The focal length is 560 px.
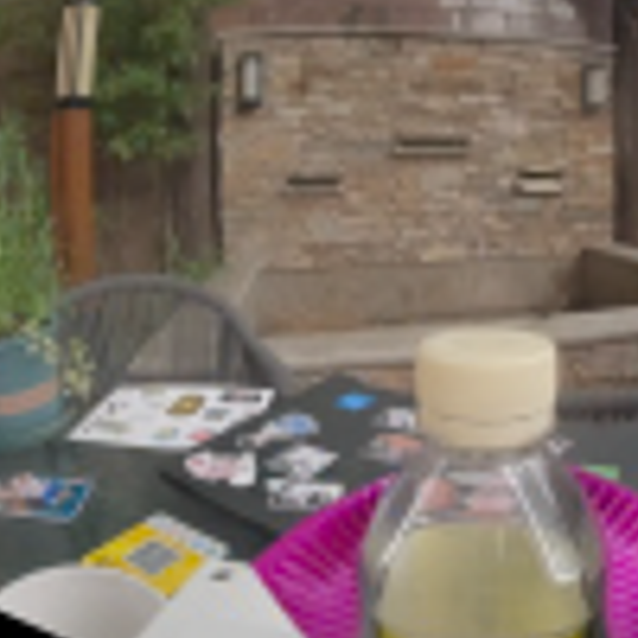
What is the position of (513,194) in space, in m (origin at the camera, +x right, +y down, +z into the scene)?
(1.190, -0.773, 3.248)

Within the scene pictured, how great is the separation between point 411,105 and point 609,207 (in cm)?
146.6

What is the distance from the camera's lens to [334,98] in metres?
3.18

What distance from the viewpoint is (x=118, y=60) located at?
256.1 cm

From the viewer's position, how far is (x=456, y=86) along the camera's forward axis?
10.263ft

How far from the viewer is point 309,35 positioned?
3.10 meters

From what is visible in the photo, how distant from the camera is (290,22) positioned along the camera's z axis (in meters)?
3.08

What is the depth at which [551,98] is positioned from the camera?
3.11 meters

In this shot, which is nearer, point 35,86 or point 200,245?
point 35,86

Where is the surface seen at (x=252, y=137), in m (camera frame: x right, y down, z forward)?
(-0.444, -1.065, 3.237)

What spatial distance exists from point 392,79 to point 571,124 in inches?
46.87

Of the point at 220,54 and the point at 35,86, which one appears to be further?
the point at 220,54

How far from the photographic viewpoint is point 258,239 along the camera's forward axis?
3363mm

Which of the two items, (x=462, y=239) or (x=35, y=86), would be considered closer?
(x=35, y=86)

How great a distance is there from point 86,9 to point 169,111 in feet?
2.56

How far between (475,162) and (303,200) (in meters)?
1.08

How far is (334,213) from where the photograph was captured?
3321 millimetres
